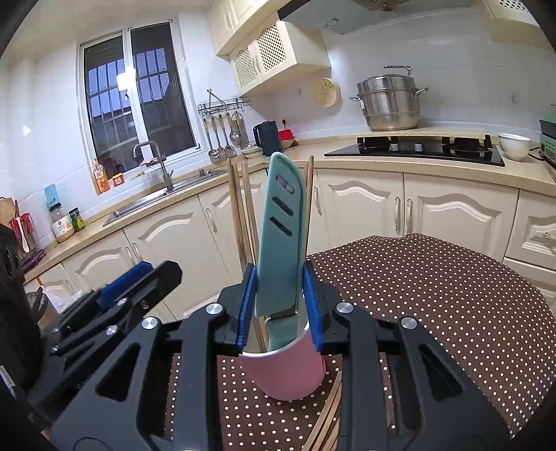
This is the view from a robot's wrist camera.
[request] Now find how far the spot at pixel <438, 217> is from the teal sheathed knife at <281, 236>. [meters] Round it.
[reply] 0.65
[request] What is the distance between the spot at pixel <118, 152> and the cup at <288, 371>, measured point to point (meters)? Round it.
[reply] 1.70
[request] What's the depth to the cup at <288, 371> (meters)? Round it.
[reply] 0.13
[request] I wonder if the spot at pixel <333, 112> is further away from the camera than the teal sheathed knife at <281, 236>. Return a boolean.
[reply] true
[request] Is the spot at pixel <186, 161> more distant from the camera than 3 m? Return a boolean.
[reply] false
